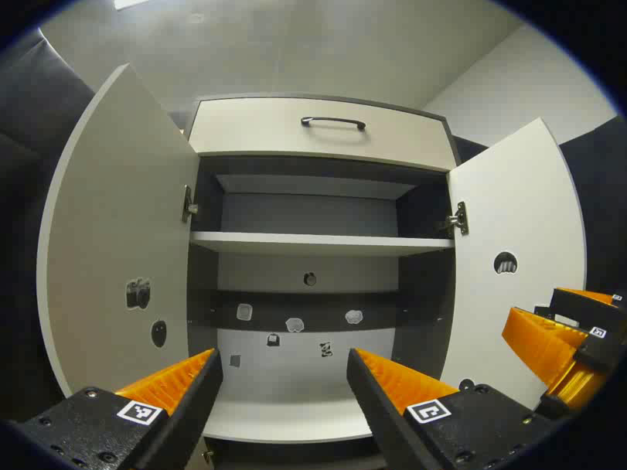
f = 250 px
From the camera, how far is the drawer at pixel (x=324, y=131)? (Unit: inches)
The distance between the lens and the drawer at pixel (x=324, y=131) is 16.6 inches.

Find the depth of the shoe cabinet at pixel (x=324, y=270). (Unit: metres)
The distance from the camera to the shoe cabinet at pixel (x=324, y=270) is 0.626 metres.

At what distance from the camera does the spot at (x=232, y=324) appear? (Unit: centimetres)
From the viewpoint of this photo, the spot at (x=232, y=324) is 58.0 centimetres away.

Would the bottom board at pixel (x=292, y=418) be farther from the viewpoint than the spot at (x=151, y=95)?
yep

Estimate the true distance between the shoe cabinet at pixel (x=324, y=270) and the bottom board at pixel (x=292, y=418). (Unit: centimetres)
Going straight from the shoe cabinet at pixel (x=324, y=270) to the bottom board at pixel (x=292, y=418) covers 48.4 centimetres.

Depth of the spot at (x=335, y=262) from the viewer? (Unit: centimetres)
From the lens, the spot at (x=335, y=262) is about 63.3 centimetres away.

